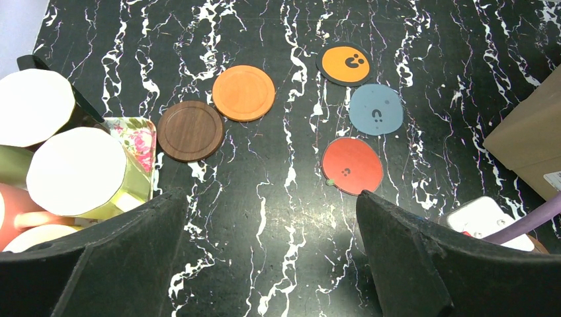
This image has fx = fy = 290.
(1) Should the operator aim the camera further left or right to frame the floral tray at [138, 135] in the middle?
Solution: Left.
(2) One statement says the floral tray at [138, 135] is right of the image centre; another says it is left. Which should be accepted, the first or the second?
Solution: The second.
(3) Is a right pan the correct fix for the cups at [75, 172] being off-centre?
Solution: No.
